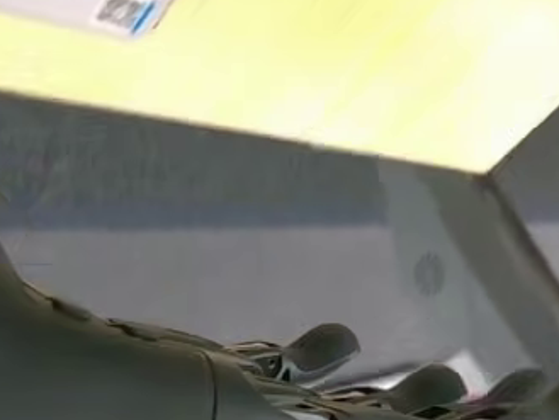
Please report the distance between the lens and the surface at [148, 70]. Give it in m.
0.467 metres
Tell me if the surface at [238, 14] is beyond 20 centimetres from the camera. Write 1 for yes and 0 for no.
1
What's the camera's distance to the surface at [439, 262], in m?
1.592 metres
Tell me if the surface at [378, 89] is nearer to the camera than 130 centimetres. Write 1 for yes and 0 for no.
1
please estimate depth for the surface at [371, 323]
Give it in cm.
319.5 centimetres
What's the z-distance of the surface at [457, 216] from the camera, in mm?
1617 millimetres
